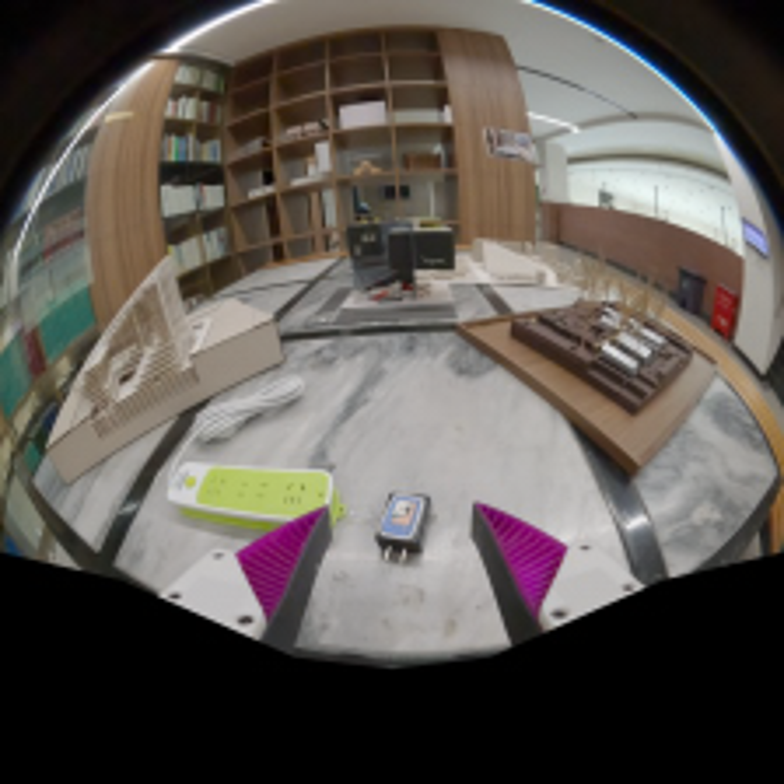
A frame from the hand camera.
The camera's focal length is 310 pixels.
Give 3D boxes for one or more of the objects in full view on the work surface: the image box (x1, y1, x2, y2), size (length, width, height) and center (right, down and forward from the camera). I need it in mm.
black power adapter: [374, 494, 430, 564]; [57, 37, 26]; [11, 116, 244] mm
green white power strip: [168, 462, 346, 532]; [203, 60, 30]; [-148, 111, 270] mm

